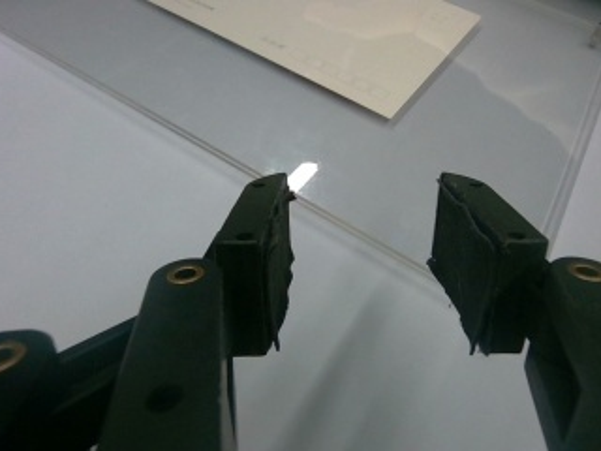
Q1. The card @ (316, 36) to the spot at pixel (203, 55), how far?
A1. approximately 6.8 cm

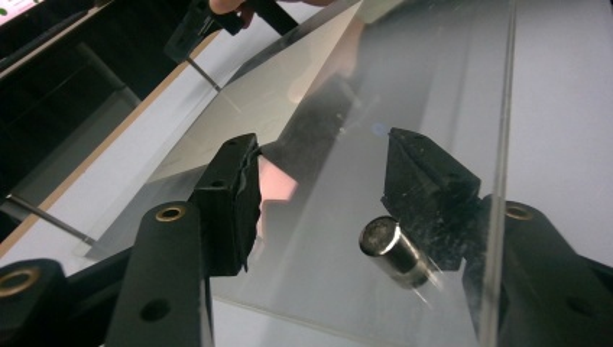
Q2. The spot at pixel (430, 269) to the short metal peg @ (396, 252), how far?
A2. approximately 0.9 cm

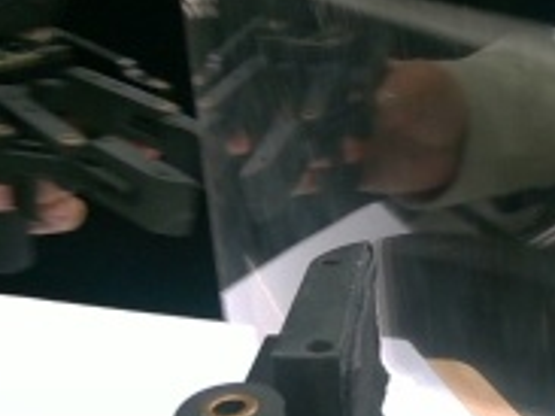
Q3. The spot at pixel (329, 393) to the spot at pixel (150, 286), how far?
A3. approximately 114.1 cm

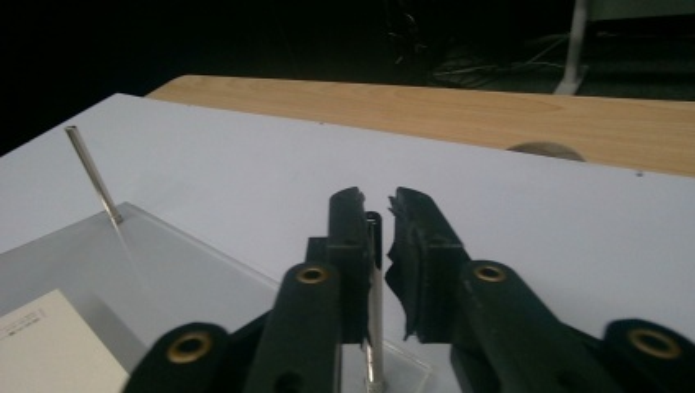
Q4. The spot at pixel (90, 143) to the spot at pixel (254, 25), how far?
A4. approximately 99.7 cm

